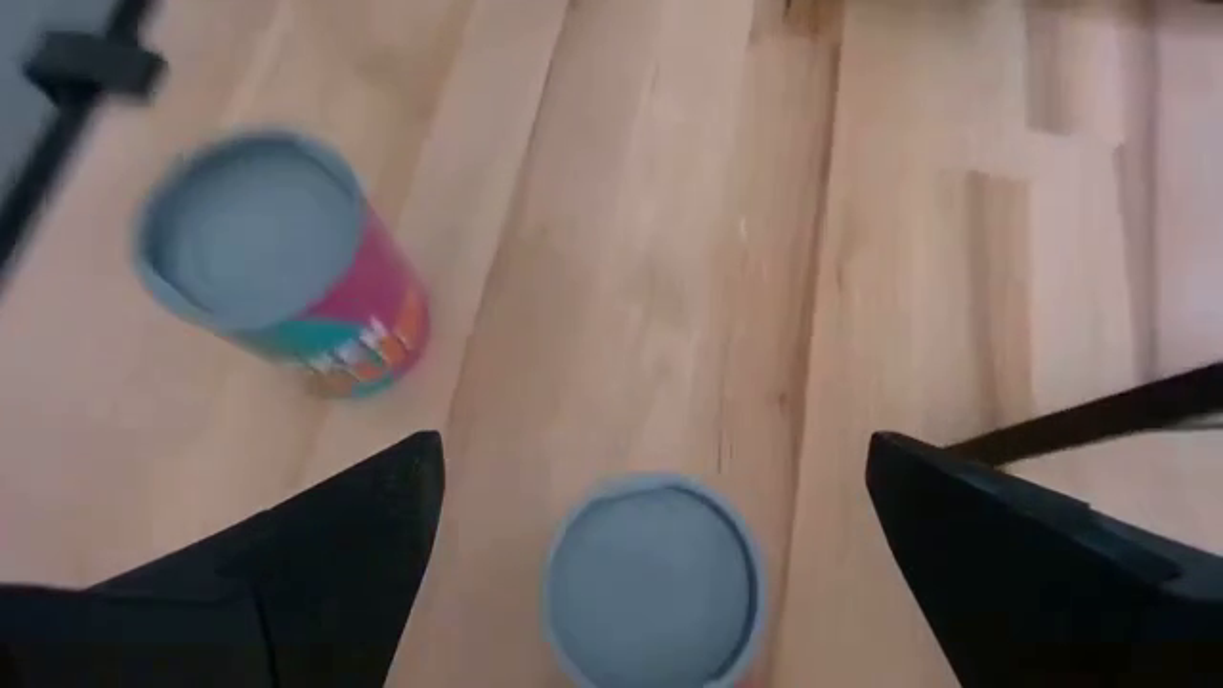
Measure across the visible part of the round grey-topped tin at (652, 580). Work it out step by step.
Actual size ≈ 6.2 cm
Opposite edges: (545, 580), (763, 580)
Size in the image = 763 − 545 = 218 px
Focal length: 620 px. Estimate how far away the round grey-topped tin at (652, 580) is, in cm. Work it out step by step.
Distance from the camera = focal length × actual size ÷ size in the image = 620 × 6.2 ÷ 218 = 17.6 cm
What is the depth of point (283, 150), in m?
0.19
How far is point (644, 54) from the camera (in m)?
0.30
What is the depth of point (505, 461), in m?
0.24
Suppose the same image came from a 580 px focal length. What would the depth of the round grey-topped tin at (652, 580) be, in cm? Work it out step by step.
Distance from the camera = focal length × actual size ÷ size in the image = 580 × 6.2 ÷ 218 = 16.5 cm
